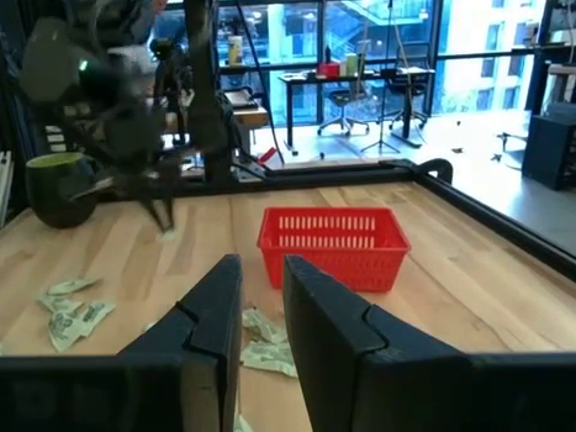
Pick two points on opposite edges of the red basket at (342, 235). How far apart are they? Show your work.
Physical size ≈ 14.2 cm
Opposite edges: (262, 249), (408, 249)
Apparent size = 408 - 262 = 146 px
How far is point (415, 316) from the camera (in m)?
0.378
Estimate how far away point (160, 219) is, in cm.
44.2
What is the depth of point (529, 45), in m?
3.997
